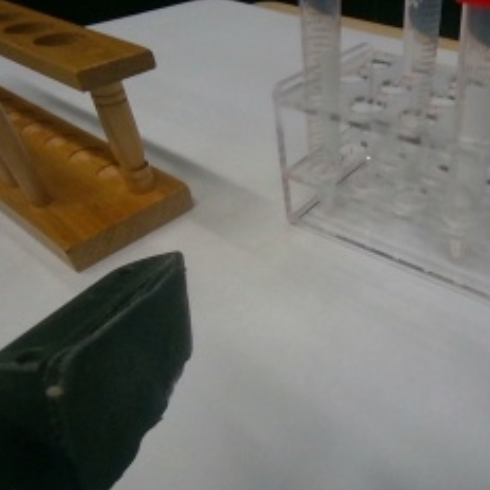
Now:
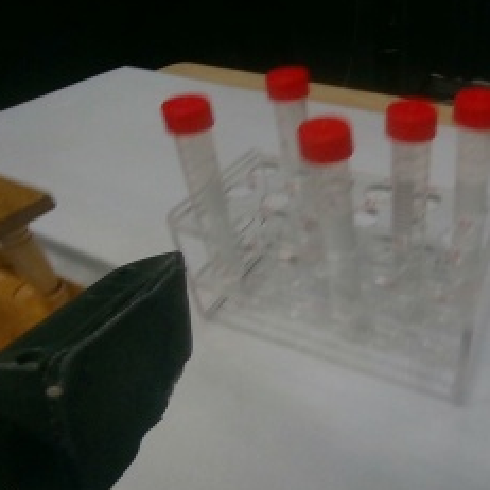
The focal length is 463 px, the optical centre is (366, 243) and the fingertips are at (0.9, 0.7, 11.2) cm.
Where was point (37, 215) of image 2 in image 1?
[135, 72]
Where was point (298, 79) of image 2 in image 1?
out of view
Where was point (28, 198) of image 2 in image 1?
[129, 51]
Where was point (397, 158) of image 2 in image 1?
out of view
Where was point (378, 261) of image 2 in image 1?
out of view
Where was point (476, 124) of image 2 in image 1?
out of view
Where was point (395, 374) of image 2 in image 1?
out of view
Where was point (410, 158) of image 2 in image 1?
out of view
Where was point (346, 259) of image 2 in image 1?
[482, 147]
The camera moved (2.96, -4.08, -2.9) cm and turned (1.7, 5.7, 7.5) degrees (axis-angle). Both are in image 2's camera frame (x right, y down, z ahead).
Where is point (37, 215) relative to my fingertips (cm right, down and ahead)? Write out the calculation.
In image 1: (135, 72)
Lens distortion: small
With the camera's turn undone = (135, 72) rotated by (-1.7, -5.7, -7.5) degrees = (56, 114)
Disparity in y = 114 - 215 = -101 px
Pixels from centre = 114 - 243 = -129 px
Depth = (focal length * move down - pixels from centre * move ahead) / disparity = (463 * (-4.08) - (-129) * (-2.9)) / (-101) = (-1889.04 - 374.1) / (-101) = -2263.14 / (-101) = 22.4 cm
Right of the camera ~ -16.1 cm
Down from the camera ~ -1.4 cm
From the fingertips = (right, down, depth) - fingertips = (-16.1, -1.4, 22.4) - (0.9, 0.7, 11.2) = (-17.0, -2.1, 11.2) cm
Would the fingertips close on that exact spot? no
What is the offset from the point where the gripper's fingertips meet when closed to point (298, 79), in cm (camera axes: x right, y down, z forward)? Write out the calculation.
In image 1: out of view, so can't triangulate
Depth by eye ~ 22.0 cm
Right of the camera = (x - centre x) * depth / focal length = (298 - 366) * 22.0 / 463 = -3.2 cm
Down from the camera = (y - centre y) * depth / focal length = (79 - 243) * 22.0 / 463 = -7.8 cm
From the fingertips = (right, down, depth) - fingertips = (-3.2, -7.8, 22.0) - (0.9, 0.7, 11.2) = (-4.1, -8.5, 10.8) cm
Would the fingertips close on that exact spot? no
